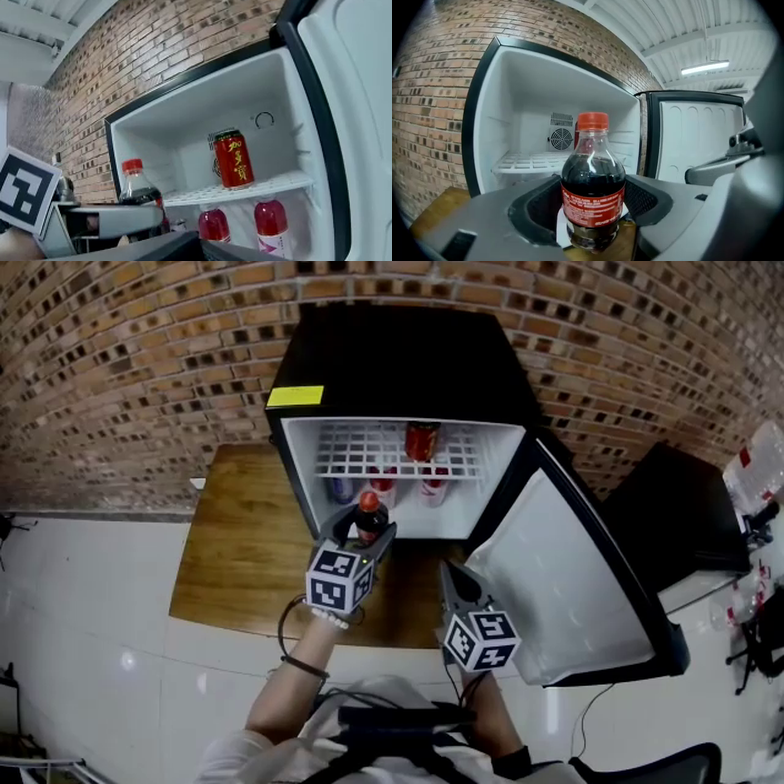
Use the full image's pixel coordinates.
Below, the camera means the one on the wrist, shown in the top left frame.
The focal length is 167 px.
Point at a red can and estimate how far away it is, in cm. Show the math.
Location: (233, 160)
Edges: (218, 163), (247, 155)
Apparent size = sqrt((247 - 218)^2 + (163 - 155)^2) = 30 px
Actual size ≈ 5.8 cm
Distance from the camera = focal length * actual size / apparent size = 167 * 5.8 / 30 = 32.3 cm
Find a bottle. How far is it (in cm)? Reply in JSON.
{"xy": [141, 188], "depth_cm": 20.6}
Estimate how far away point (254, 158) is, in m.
0.42
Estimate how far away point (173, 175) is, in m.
0.50
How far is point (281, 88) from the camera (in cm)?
28.1
